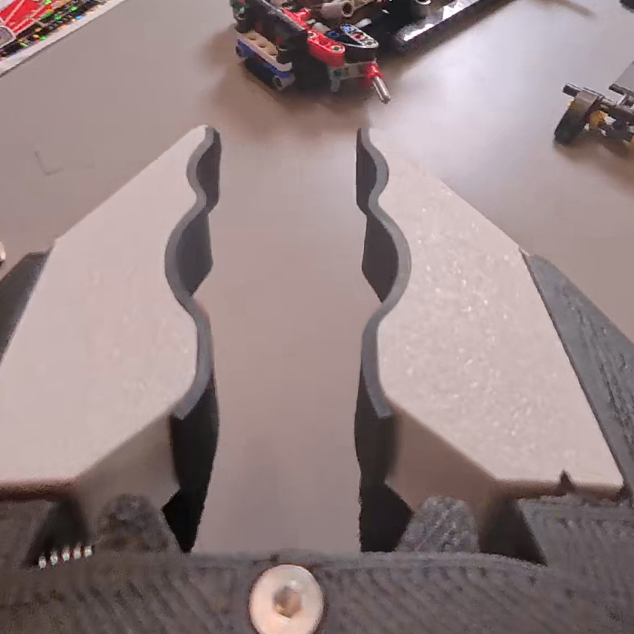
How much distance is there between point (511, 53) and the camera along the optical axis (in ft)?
0.99

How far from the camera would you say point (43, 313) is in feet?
0.27

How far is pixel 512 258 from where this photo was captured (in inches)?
3.76

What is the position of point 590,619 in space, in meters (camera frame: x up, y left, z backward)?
(-0.023, -0.022, -0.057)

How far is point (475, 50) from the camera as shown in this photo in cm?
30.2

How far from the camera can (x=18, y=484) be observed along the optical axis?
0.07 m

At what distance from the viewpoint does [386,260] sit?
10.5 cm

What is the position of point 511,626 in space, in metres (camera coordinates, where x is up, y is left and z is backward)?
(-0.023, -0.015, -0.056)

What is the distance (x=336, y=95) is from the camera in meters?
0.28

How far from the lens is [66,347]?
0.261ft

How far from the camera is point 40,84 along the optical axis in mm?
282

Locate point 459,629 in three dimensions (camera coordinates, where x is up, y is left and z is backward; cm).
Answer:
(-2.3, -1.1, -5.6)
